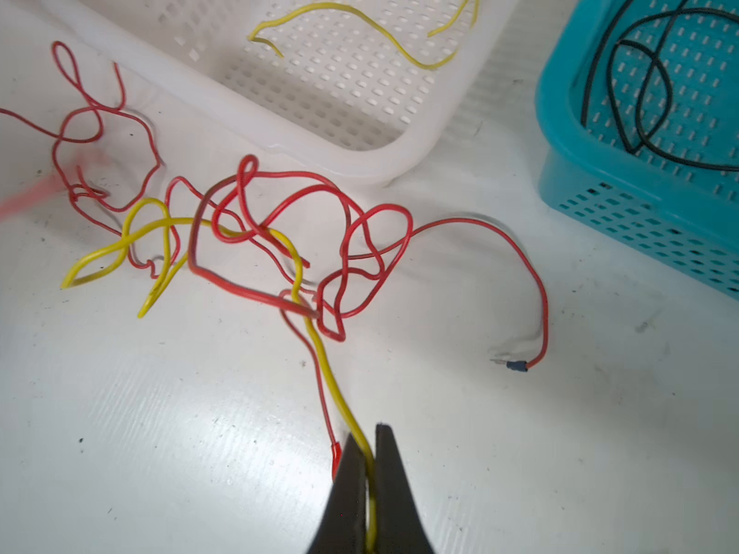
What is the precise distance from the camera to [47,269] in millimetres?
264

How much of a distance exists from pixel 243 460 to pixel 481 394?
0.17 m

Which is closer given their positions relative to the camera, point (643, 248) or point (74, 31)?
point (74, 31)

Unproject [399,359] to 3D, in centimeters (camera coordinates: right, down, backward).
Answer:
(2.1, 5.5, -22.1)

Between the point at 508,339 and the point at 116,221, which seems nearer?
the point at 508,339

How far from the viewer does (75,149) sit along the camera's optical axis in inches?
11.07

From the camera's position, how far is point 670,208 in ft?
0.39

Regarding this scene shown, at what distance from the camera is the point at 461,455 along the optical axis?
0.679 feet

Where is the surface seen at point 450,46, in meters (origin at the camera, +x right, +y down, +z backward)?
(0.066, -0.177, -0.250)

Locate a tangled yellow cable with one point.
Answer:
[333, 383]

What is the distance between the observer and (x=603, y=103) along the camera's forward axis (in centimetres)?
23.2

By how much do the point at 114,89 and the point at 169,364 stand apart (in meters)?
0.25

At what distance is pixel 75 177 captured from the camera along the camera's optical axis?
0.905 ft

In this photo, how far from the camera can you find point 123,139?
0.28 m

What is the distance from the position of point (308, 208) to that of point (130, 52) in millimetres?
130

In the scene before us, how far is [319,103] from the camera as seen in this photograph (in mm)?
256

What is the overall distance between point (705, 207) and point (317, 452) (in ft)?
0.77

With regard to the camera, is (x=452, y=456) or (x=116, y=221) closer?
(x=452, y=456)
